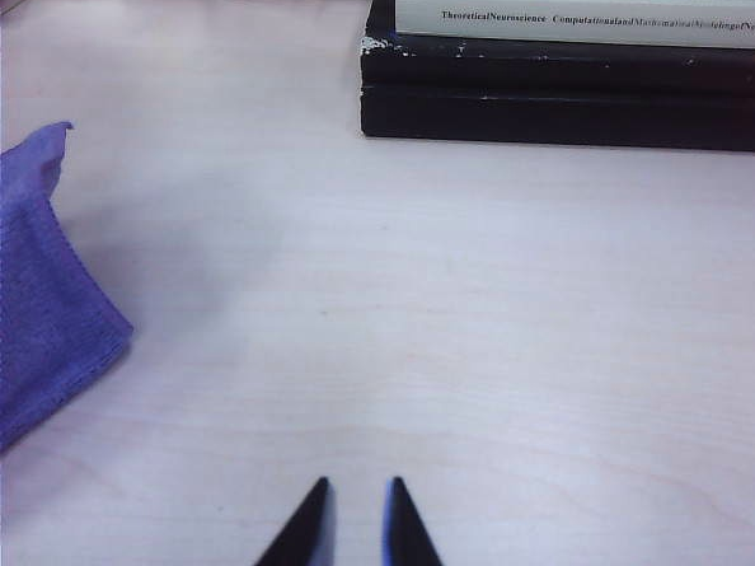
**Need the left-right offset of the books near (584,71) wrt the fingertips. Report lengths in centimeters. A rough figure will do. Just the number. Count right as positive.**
10

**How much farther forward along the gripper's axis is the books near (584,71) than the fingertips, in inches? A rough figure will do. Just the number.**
11

